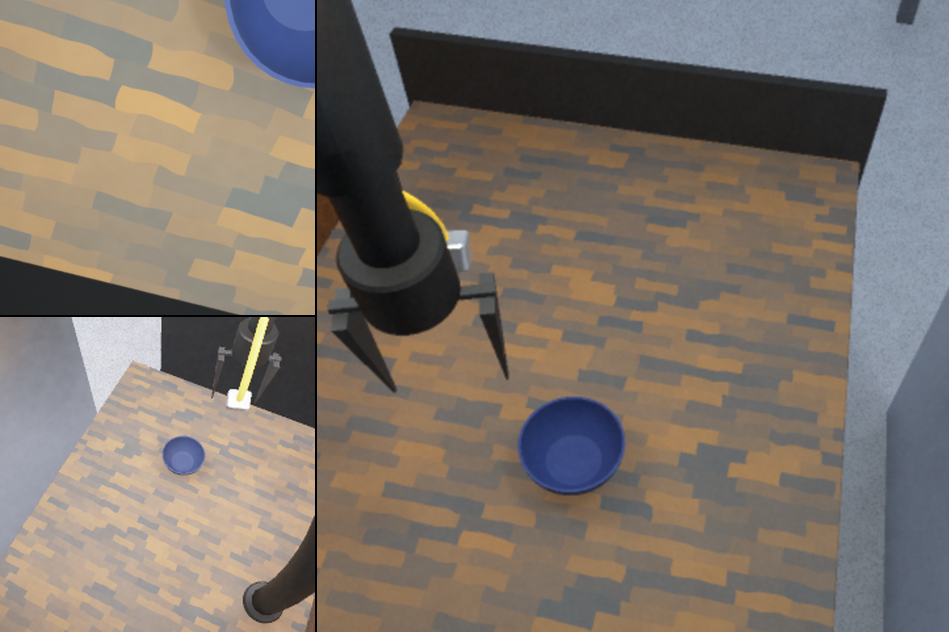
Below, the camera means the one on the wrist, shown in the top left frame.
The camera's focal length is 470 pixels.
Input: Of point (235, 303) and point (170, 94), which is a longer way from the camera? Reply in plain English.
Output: Of point (235, 303) and point (170, 94), the one with the larger depth is point (235, 303).
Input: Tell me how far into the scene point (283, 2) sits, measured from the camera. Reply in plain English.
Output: The distance between the camera and point (283, 2) comes out to 29 cm.
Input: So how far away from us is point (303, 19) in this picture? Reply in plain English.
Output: The estimated depth of point (303, 19) from the camera is 30 cm.
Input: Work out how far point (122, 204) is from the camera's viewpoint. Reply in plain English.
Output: The image puts point (122, 204) at a depth of 36 cm.
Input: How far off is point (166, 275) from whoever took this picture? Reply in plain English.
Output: Looking through the camera, point (166, 275) is about 39 cm away.
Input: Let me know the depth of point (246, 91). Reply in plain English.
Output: The distance between the camera and point (246, 91) comes out to 32 cm.
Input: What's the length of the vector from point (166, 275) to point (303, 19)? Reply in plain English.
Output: A string stretched from point (166, 275) to point (303, 19) would measure 22 cm.
